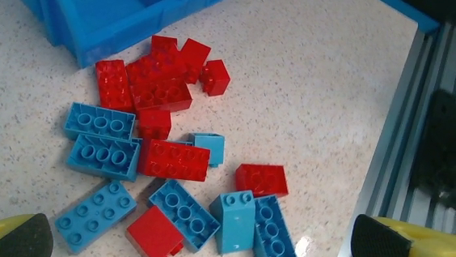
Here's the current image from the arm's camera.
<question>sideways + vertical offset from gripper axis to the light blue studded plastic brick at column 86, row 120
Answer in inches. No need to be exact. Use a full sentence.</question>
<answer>The alignment correction needed for the light blue studded plastic brick at column 86, row 120 in the gripper frame is 5 in left and 3 in down.</answer>
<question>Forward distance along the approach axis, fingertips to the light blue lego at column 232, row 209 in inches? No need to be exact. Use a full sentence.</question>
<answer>The forward distance from the fingertips along the approach axis to the light blue lego at column 232, row 209 is 6 in.</answer>
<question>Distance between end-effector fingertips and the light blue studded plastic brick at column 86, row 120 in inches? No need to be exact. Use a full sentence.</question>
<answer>The light blue studded plastic brick at column 86, row 120 sits 10 in from the gripper's fingertips.</answer>
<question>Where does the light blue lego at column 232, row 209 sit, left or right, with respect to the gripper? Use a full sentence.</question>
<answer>Compared with the jaws, the light blue lego at column 232, row 209 is off to the right.</answer>
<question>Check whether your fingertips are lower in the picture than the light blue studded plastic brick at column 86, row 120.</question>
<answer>Yes.</answer>
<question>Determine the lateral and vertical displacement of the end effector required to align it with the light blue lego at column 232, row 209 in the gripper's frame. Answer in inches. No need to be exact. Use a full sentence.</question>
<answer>In gripper coordinates, pointing the fingers straight at the light blue lego at column 232, row 209 calls for a shift of 1 in right and 5 in down.</answer>
